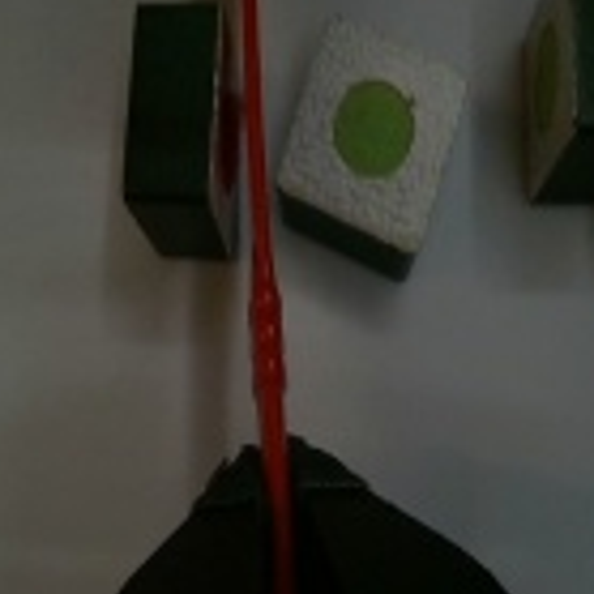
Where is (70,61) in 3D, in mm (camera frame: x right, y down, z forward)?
(-63, -49, 188)

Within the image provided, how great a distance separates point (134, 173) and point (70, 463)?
0.205 feet

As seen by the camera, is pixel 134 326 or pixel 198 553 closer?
pixel 198 553

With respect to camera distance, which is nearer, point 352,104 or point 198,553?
point 198,553

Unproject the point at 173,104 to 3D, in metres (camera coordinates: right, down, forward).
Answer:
(-0.027, -0.031, 0.148)

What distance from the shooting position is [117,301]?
176 millimetres

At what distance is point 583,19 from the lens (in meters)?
0.145

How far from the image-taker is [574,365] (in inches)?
6.64

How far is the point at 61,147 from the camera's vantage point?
184mm

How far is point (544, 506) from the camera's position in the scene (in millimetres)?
164

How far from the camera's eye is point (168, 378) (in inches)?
6.78

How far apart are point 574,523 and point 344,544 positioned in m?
0.093

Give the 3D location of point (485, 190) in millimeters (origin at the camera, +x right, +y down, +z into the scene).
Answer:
(48, -20, 177)

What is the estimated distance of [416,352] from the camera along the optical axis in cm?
17.1

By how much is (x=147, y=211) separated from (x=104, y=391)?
4.3 cm

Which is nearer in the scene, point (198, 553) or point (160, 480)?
point (198, 553)

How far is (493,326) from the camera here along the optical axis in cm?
17.1

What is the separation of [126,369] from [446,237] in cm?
8.7

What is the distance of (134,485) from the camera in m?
0.168

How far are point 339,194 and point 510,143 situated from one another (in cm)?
5.3

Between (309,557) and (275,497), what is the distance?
1.3 centimetres
